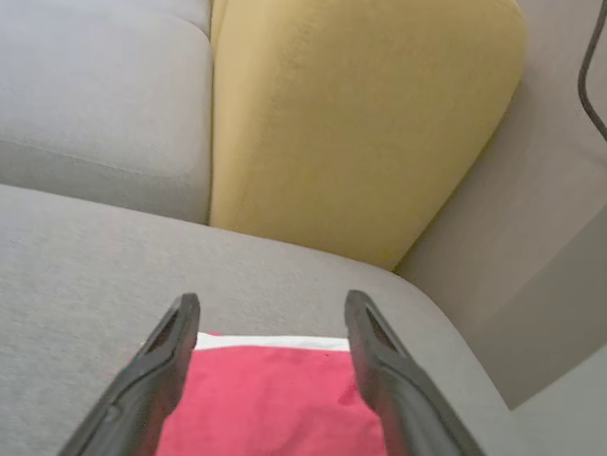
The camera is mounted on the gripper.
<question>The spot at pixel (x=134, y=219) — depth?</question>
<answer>about 32.0 cm</answer>
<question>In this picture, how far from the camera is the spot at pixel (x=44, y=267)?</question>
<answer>about 23.8 cm</answer>
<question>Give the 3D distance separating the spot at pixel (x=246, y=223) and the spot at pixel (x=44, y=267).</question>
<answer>about 24.1 cm</answer>
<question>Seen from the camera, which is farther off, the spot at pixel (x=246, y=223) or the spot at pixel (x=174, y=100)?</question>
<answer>the spot at pixel (x=174, y=100)</answer>
